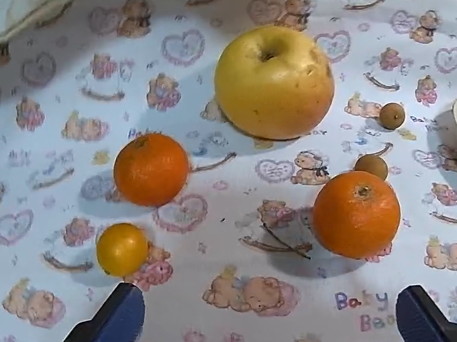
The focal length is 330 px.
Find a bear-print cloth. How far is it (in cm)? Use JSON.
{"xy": [11, 153], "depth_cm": 25.0}
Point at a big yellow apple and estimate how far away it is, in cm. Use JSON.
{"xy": [273, 77], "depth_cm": 21.0}
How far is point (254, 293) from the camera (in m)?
0.172
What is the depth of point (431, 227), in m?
0.206
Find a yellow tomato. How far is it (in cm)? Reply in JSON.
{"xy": [122, 247], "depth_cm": 16.2}
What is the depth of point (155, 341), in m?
0.149
